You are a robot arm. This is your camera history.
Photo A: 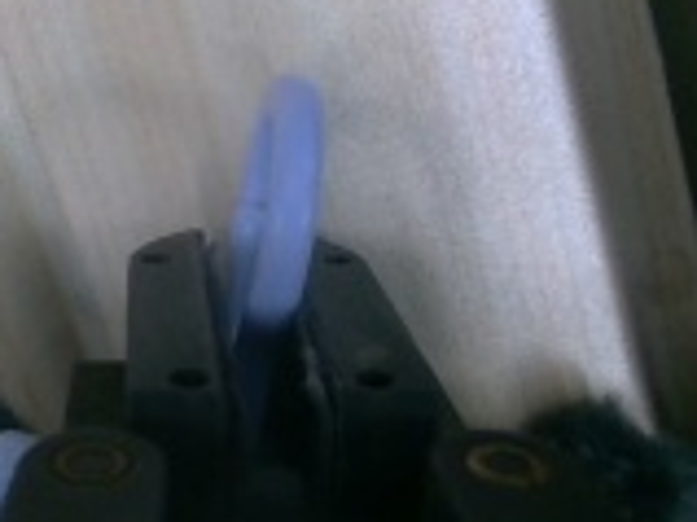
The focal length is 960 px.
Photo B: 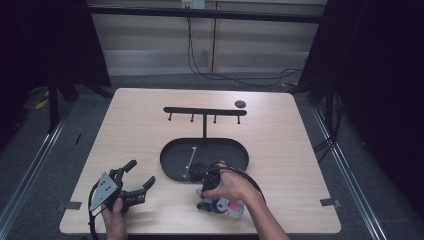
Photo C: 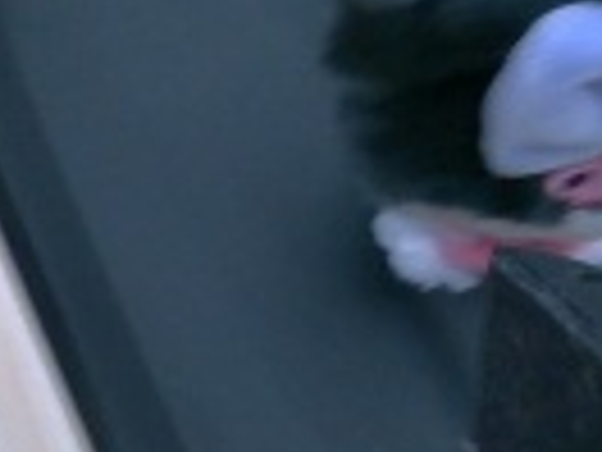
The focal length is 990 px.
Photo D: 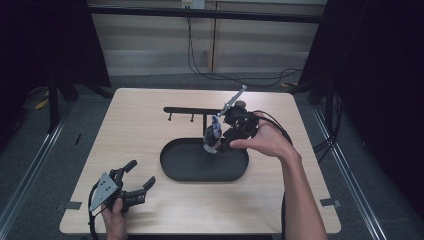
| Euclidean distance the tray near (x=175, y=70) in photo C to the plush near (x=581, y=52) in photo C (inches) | 5.8 |
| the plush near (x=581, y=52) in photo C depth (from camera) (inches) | 5.9 |
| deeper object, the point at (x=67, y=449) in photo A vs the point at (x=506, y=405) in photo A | point at (x=506, y=405) in photo A |
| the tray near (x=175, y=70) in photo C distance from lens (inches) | 10.9 |
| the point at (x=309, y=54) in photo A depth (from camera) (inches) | 4.1 |
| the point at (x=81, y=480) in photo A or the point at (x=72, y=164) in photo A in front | point at (x=81, y=480) in photo A |
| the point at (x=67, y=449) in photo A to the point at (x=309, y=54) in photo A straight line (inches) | 2.1 |
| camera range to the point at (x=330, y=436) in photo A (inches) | 3.0 |
